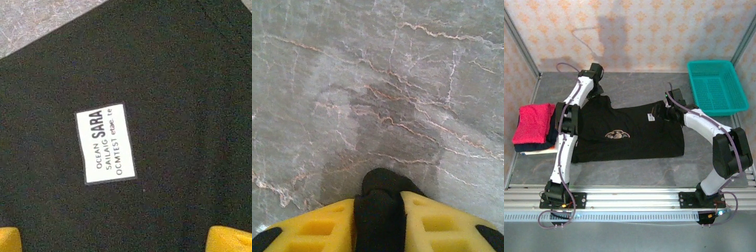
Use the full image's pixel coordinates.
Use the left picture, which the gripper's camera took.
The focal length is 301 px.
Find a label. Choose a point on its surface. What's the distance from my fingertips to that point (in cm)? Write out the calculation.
Where the fingertips would meet: pixel (113, 241), depth ≈ 9.3 cm
Label: pixel (105, 144), depth ≈ 19.3 cm
Ahead = object depth - fingertip depth = 19.3 - 9.3 = 10.0 cm
Right of the fingertips ≈ -0.5 cm
Down from the fingertips ≈ -2.4 cm
Distance = √(ahead² + right² + down²) = √(10.0² + (-0.5)² + (-2.4)²) = 10.3 cm
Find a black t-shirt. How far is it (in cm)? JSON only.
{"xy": [186, 101], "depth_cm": 17.7}
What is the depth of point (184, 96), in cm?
17.7
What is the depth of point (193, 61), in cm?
17.7
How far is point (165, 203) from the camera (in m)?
0.18
